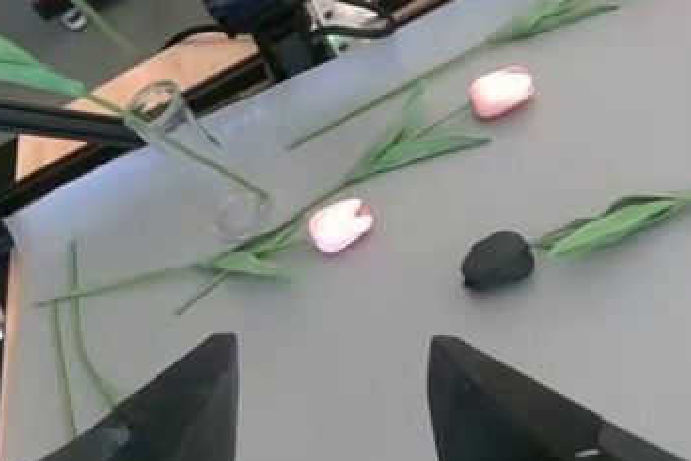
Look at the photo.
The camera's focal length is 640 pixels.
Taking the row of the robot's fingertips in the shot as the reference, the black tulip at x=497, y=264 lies above it.
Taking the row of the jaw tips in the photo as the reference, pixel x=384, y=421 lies below it.
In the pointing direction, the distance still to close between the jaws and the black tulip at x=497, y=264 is 0.281 m.
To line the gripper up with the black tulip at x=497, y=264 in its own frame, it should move 0.128 m to the right and 0.098 m down.
